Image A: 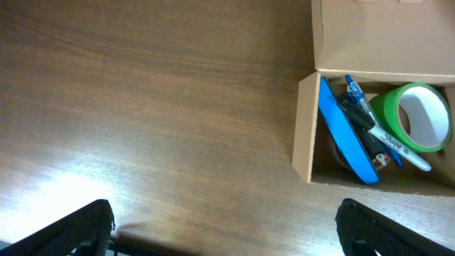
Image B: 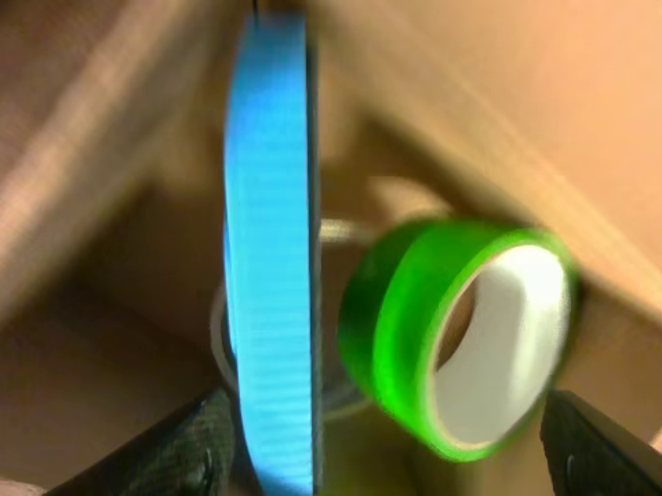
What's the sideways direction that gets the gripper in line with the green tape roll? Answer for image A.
Right
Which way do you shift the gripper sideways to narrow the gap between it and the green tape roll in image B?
Right
